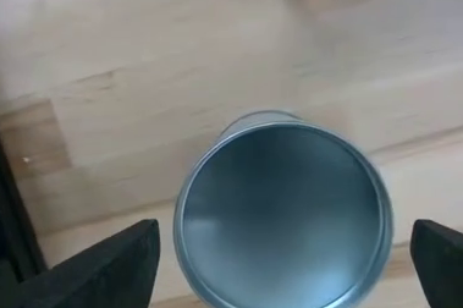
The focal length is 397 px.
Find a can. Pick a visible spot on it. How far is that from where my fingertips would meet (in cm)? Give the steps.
Where the fingertips would meet: at (288, 236), depth: about 11.0 cm
Can: at (282, 235), depth: about 12.7 cm
Ahead = object depth - fingertip depth = 12.7 - 11.0 = 1.7 cm
Right of the fingertips: about 0.0 cm
Down from the fingertips: about 0.3 cm
Straight-line distance = sqrt(ahead^2 + right^2 + down^2) = sqrt(1.7^2 + 0.0^2 + 0.3^2) = 1.7 cm
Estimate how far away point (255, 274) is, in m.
0.129
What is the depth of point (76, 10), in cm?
20.9
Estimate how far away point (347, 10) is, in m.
0.210
